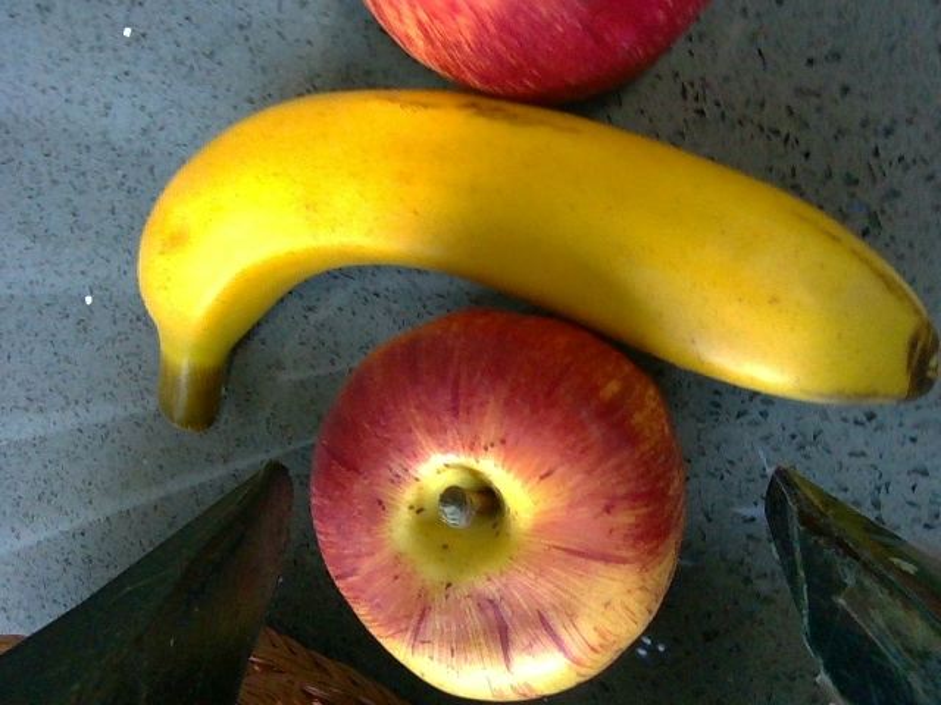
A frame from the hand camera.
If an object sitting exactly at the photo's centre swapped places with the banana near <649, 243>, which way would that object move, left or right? Right
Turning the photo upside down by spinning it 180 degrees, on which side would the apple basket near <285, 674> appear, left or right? Right
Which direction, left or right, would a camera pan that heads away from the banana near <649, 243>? Left
